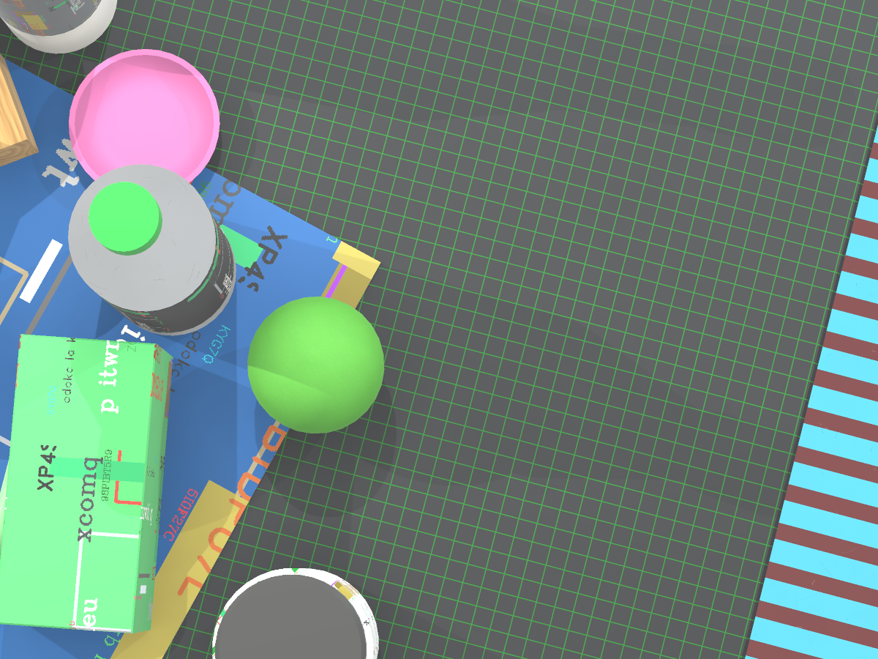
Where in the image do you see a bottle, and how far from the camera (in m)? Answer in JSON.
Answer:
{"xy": [152, 250], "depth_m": 1.033}

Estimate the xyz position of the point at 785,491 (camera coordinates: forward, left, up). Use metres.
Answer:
(1.187, -0.173, -0.081)

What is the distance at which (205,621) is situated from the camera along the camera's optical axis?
1179 millimetres

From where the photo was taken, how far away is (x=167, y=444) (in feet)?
3.894

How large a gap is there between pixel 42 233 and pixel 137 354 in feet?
0.375

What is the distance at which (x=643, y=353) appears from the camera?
1.193 metres

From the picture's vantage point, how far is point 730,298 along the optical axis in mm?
1196

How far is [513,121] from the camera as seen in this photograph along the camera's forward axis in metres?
1.205

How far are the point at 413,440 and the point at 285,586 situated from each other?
152 millimetres

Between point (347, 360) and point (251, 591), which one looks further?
point (347, 360)

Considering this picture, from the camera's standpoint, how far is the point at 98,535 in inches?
43.73

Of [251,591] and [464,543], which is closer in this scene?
[251,591]

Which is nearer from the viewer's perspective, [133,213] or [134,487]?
[133,213]

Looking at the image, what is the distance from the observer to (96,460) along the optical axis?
1114 millimetres

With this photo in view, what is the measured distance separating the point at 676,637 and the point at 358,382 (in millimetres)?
207

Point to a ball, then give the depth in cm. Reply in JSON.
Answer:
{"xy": [315, 365], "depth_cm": 112.4}

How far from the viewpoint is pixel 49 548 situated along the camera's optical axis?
1.110 m

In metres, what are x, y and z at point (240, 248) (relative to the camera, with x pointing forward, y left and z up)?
(1.197, 0.100, 0.041)

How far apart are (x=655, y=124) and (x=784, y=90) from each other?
0.224 feet
